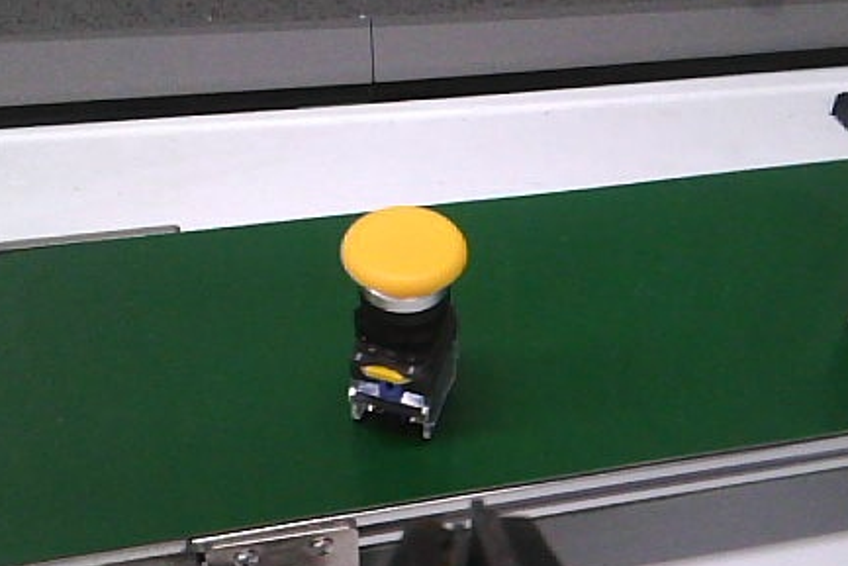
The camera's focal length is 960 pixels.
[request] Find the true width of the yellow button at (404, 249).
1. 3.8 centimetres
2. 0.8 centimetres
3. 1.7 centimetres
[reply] 1.
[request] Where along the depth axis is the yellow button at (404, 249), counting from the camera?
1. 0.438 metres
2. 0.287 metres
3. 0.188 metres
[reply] 2.
